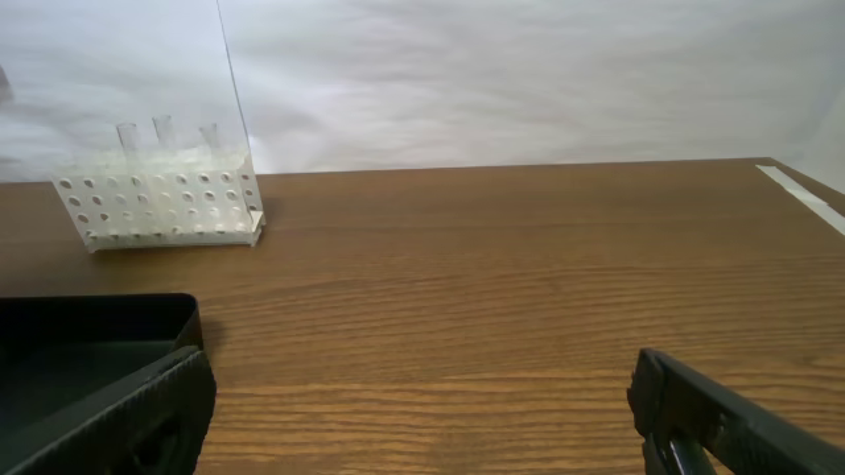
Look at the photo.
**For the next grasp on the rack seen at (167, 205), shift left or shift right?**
left

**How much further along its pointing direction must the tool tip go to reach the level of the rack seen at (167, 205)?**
around 30.0 cm

